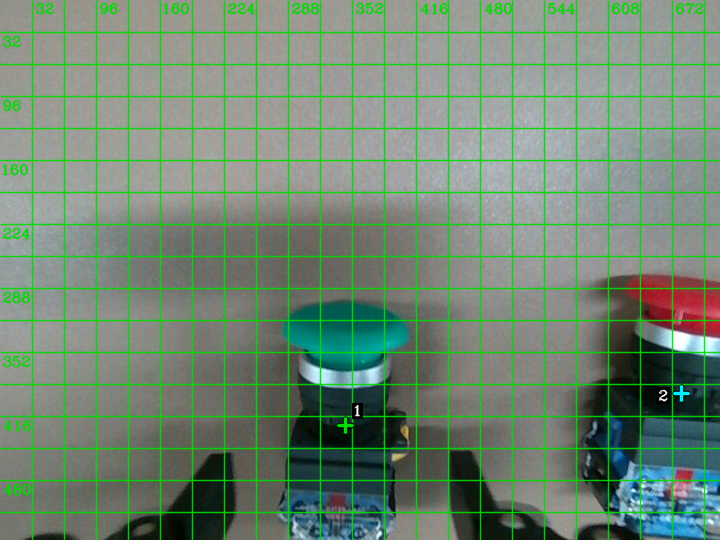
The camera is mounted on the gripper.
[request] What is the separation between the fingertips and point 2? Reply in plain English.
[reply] From the fingertips, the distance to point 2 comes to 109 mm.
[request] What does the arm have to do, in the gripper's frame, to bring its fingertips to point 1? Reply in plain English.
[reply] Seen from the gripper's frame, the fingertips reach point 1 by moving 3 mm right, 23 mm up and 17 mm back.
